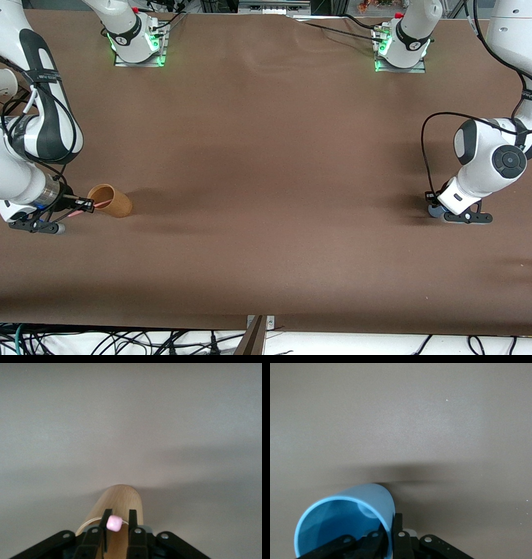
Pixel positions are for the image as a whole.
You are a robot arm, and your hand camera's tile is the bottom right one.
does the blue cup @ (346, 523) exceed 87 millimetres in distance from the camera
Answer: Yes
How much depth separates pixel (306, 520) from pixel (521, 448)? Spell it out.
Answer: Seventy millimetres
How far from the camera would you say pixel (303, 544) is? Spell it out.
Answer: One hundred thirty-five millimetres
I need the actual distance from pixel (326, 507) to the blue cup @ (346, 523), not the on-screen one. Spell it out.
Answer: Forty-one millimetres
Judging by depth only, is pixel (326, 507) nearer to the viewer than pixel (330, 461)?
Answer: Yes
